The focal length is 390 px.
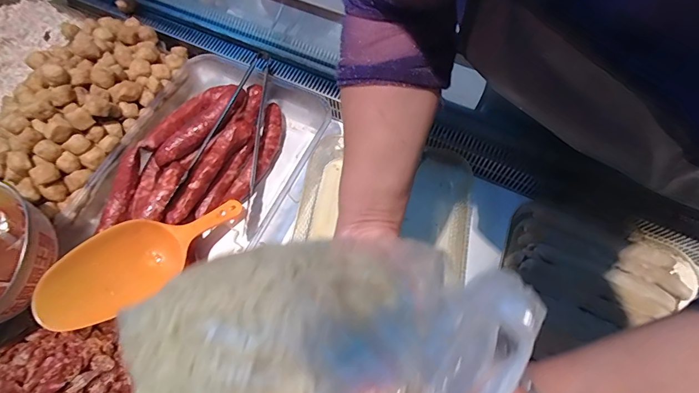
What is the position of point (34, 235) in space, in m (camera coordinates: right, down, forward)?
(-0.399, 0.049, 0.496)

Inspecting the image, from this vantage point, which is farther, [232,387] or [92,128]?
[92,128]

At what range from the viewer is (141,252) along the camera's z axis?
55.9 cm

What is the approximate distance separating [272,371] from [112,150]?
57.0 centimetres

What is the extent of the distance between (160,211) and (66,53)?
345 millimetres

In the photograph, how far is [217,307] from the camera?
0.691 feet

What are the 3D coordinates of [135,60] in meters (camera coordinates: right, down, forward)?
(-0.365, -0.231, 0.666)

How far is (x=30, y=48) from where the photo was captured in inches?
29.20

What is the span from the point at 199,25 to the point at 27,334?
0.551m

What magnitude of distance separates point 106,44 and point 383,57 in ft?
1.871

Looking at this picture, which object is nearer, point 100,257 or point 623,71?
point 623,71

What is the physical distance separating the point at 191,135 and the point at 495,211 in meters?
0.498

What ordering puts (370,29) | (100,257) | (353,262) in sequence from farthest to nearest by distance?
(100,257) → (370,29) → (353,262)

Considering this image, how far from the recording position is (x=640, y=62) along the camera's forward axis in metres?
0.184

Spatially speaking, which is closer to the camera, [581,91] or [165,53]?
[581,91]

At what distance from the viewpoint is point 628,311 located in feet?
1.644

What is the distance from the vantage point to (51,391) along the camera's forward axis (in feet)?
1.522

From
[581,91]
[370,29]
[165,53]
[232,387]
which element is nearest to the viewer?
[232,387]

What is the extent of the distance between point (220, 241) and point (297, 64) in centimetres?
32.2

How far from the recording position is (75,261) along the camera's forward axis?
496 mm

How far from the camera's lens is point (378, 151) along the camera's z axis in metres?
0.377

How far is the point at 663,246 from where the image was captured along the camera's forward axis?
1.778 ft

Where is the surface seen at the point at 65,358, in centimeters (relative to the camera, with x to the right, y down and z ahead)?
(-35.5, 20.3, 49.0)
